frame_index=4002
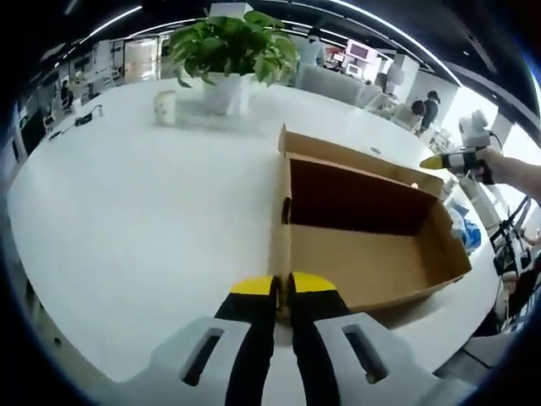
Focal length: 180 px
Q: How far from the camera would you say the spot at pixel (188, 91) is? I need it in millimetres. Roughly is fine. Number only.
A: 609
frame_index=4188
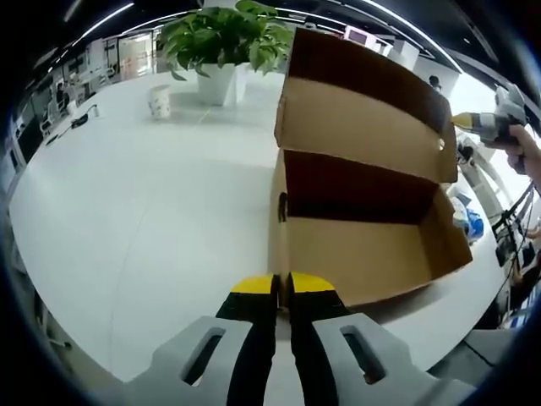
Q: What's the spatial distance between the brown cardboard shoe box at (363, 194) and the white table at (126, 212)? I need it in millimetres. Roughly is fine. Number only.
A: 346
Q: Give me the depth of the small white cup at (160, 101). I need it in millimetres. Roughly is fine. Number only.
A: 324
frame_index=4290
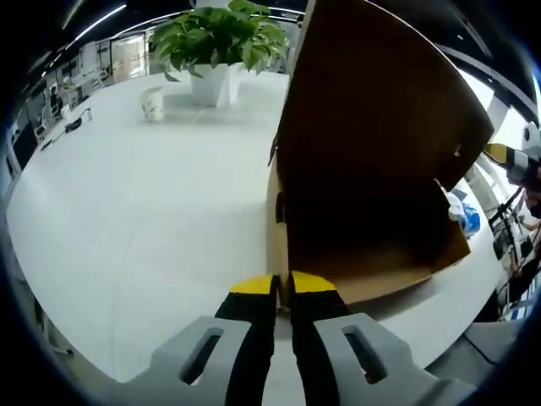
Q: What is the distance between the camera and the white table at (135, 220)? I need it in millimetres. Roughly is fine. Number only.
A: 192
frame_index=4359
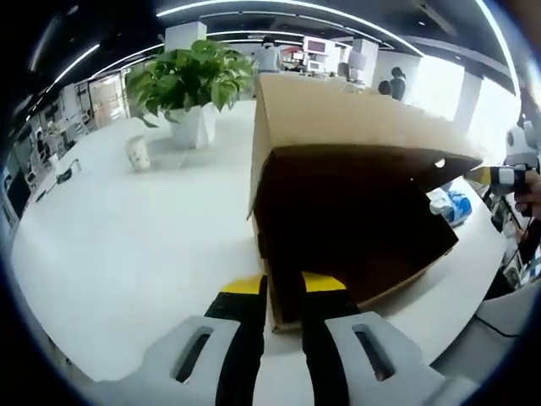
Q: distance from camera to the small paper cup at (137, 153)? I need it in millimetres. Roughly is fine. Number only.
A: 344
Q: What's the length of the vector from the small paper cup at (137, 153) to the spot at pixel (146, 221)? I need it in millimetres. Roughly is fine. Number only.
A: 208
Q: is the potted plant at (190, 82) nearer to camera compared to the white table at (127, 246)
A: no
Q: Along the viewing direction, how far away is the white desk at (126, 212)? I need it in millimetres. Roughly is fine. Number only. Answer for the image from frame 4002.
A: 197
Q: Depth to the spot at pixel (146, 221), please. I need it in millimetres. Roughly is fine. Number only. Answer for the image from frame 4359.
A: 267
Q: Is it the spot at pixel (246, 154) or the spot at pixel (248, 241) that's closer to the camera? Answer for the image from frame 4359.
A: spot at pixel (248, 241)
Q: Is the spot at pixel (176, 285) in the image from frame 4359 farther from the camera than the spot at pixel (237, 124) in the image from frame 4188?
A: no
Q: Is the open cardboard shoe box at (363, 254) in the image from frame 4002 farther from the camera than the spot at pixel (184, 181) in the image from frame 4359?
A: no
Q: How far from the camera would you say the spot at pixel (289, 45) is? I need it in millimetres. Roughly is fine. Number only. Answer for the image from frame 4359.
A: 4603
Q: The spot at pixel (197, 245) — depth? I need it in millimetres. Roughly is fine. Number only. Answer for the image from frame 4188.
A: 195
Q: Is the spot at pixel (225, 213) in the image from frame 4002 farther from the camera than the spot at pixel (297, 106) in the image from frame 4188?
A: yes
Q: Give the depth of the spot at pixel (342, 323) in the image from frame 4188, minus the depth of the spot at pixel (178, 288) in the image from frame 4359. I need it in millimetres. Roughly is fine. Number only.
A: -140
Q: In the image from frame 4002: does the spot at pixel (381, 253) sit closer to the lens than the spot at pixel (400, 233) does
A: yes
